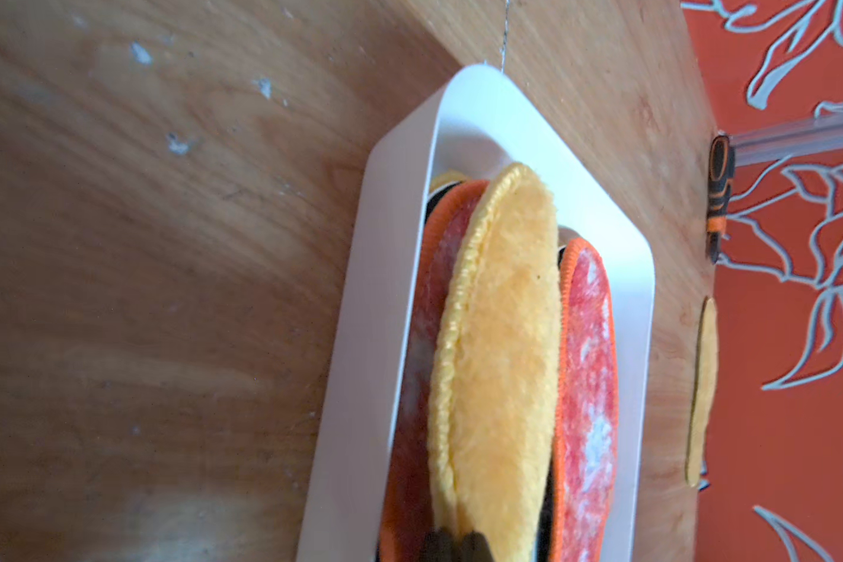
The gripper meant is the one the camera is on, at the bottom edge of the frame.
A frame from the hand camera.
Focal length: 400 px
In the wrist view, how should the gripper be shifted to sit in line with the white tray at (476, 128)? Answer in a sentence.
The lateral and vertical move bringing the gripper in line with the white tray is 1 centimetre right and 8 centimetres up.

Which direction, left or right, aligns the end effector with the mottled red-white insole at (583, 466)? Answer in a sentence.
The mottled red-white insole at (583, 466) lies to the gripper's right.

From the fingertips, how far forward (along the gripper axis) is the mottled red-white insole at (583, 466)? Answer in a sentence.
Along the gripper's pointing direction, the mottled red-white insole at (583, 466) lies ahead of the fingertips by 8 centimetres.

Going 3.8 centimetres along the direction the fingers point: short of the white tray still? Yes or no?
yes

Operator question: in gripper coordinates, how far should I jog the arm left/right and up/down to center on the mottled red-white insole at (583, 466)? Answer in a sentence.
In gripper coordinates, pointing the fingers straight at the mottled red-white insole at (583, 466) calls for a shift of 7 centimetres right and 6 centimetres down.

